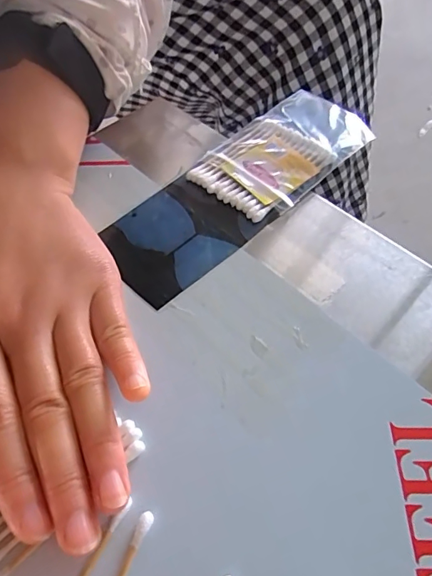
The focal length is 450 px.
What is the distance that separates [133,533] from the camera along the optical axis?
161 mm

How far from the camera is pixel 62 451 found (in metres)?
0.17

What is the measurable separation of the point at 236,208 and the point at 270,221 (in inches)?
0.81

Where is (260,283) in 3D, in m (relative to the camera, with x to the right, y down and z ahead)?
(0.022, -0.002, 0.225)

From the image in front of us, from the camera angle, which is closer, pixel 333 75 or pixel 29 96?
pixel 29 96

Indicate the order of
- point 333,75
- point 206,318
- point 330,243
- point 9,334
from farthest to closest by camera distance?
point 333,75
point 330,243
point 206,318
point 9,334

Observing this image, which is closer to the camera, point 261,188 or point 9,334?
point 9,334

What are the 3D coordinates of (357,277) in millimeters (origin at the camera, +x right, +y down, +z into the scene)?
(71, -5, 226)

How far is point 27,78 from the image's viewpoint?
0.22 meters

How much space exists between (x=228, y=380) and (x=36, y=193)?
0.405 ft

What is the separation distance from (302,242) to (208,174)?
70 millimetres

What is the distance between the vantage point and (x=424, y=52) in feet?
3.99

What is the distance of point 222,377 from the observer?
0.20 metres

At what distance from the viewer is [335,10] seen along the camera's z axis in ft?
1.14

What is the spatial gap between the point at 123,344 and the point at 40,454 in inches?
2.00

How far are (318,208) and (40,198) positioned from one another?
145 mm

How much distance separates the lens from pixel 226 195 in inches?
10.01

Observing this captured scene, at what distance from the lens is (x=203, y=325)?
212mm

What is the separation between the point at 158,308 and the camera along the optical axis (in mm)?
217

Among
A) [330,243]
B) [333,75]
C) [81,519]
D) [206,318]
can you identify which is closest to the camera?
[81,519]

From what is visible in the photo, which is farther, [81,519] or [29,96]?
[29,96]

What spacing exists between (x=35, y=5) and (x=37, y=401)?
190 millimetres

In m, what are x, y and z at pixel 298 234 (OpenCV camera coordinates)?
(0.044, -0.029, 0.243)
